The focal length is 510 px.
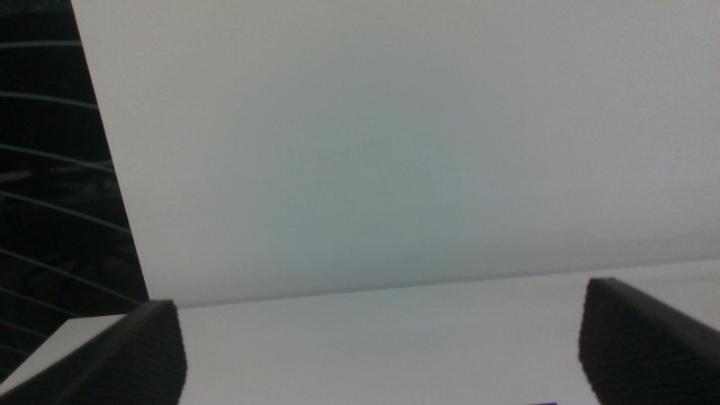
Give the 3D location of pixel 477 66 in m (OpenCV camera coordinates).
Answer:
(0.128, -0.159, 0.585)

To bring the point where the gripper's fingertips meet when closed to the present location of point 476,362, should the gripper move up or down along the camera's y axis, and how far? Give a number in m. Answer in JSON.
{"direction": "down", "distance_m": 0.117}

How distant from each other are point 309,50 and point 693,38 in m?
0.44

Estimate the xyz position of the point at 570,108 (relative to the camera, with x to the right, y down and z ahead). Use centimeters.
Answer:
(24.3, -11.4, 60.6)

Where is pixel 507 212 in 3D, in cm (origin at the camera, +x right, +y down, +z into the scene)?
(18.0, 0.9, 64.5)

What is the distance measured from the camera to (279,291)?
0.67m

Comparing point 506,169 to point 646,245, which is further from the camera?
point 646,245

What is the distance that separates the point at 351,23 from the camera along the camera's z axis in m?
0.56

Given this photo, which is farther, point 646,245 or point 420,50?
point 646,245

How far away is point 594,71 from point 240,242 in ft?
1.55

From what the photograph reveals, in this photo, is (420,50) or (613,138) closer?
(420,50)

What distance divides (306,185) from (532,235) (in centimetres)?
29.6

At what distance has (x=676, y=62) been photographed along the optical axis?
0.59 m

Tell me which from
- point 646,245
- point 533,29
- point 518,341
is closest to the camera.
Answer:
point 518,341

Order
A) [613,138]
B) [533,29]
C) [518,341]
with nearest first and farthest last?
[518,341] → [533,29] → [613,138]

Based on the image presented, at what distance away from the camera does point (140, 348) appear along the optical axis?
99mm

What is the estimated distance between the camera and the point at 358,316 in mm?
569

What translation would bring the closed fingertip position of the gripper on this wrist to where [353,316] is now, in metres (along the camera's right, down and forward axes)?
(-0.017, 0.097, 0.452)

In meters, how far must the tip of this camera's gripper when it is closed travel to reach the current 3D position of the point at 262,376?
0.40

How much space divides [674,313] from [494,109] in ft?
1.74

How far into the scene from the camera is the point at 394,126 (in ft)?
1.98

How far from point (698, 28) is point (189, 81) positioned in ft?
1.91

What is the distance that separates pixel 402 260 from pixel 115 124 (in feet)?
1.25

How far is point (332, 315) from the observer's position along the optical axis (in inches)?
22.64

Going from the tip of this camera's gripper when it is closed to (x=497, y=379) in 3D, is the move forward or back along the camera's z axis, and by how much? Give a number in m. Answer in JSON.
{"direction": "forward", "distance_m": 0.330}

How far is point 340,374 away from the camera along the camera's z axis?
18.78 inches

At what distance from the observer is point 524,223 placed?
651mm
